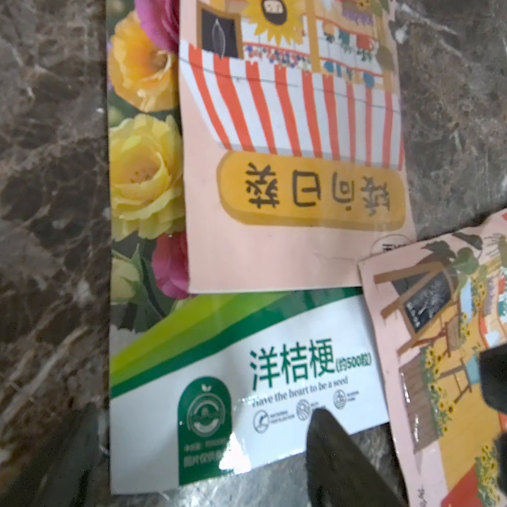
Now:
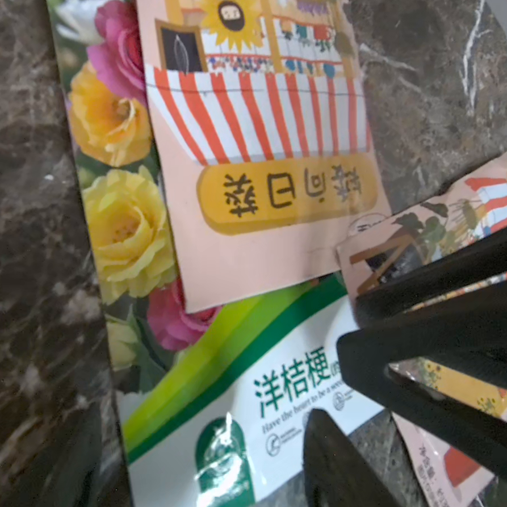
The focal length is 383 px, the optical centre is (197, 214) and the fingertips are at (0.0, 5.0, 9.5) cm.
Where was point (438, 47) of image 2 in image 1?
[481, 12]
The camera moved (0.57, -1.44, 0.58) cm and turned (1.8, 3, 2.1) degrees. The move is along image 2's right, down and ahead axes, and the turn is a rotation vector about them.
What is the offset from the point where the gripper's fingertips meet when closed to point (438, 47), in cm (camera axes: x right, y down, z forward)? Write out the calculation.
Match in image 1: (481, 12)
Lens distortion: small, but non-square pixels can throw off triangulation
Depth by eye ≈ 22.1 cm
Right of the camera ≈ 13.9 cm
Down from the camera ≈ -9.0 cm
Offset = (right, down, depth) − fingertips = (13.9, -9.0, 22.1) − (0.0, 5.0, 9.5) = (13.9, -14.0, 12.6) cm
Between the fingers? no
